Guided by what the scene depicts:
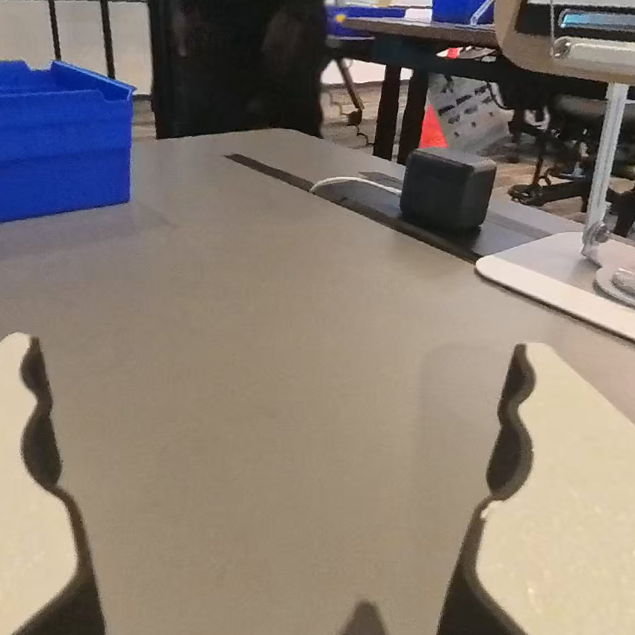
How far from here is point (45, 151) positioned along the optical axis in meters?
0.509

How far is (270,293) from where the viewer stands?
43.3 centimetres

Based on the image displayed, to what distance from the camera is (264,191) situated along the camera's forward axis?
0.652 meters

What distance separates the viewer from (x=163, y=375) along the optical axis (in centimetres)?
32.9

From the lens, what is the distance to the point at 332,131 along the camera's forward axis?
477.3 centimetres

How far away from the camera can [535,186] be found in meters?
3.374

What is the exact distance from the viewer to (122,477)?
0.255 metres
